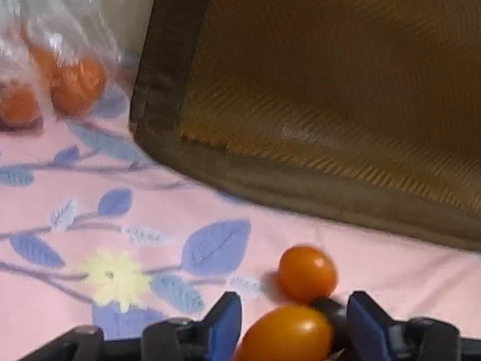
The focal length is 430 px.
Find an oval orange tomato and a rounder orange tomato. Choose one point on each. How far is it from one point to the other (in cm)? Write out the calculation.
Oval orange tomato: pixel (285, 353), depth ≈ 14.9 cm
Rounder orange tomato: pixel (308, 282), depth ≈ 19.2 cm
Gap in the image plane ≈ 2.1 cm
Depth gap = 19.2 − 14.9 = 4.3 cm
Total distance = √(gap in the image plane² + depth gap²) = √(2.1² + 4.3²) = 4.8 cm
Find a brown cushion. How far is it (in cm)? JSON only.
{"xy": [393, 28], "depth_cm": 28.3}
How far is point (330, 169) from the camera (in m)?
0.31
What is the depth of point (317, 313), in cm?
16.5
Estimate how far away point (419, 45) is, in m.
0.29
